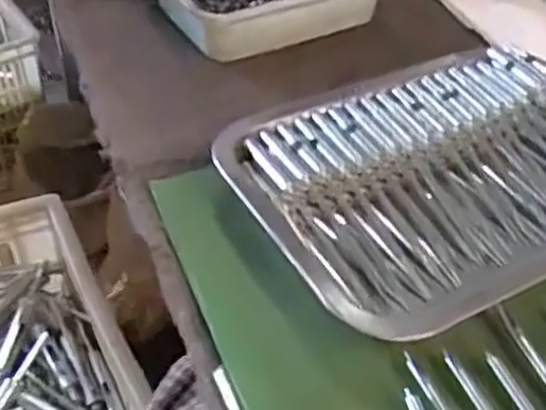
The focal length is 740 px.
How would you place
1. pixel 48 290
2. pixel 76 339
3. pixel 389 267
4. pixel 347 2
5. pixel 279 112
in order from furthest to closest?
pixel 48 290
pixel 76 339
pixel 347 2
pixel 279 112
pixel 389 267

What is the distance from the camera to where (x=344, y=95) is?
1.589 feet

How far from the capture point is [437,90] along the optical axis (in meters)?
0.497

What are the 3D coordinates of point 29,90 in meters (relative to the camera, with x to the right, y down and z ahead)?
(-0.375, -0.175, 1.162)

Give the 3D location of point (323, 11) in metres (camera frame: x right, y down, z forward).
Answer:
(0.040, -0.151, 0.583)

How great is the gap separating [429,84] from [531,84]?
0.231ft

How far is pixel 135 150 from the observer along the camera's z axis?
0.491m

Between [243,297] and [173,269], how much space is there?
0.047 metres

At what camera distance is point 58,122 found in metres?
1.138

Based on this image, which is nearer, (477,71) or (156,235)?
(156,235)

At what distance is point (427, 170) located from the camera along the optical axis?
0.474m

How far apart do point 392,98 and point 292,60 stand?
0.131 metres

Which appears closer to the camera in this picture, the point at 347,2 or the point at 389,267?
the point at 389,267

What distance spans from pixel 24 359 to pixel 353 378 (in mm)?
495

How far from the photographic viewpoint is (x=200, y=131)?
49.6 centimetres

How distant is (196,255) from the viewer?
436mm

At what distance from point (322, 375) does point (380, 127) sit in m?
0.173

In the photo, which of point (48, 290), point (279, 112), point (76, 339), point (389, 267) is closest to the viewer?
point (389, 267)

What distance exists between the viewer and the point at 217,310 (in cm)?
41.0

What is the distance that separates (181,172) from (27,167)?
0.767 metres

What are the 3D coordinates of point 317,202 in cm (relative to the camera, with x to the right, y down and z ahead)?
(2.7, -0.2, 44.1)

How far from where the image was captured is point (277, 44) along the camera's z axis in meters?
0.587

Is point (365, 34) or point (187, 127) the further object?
point (365, 34)
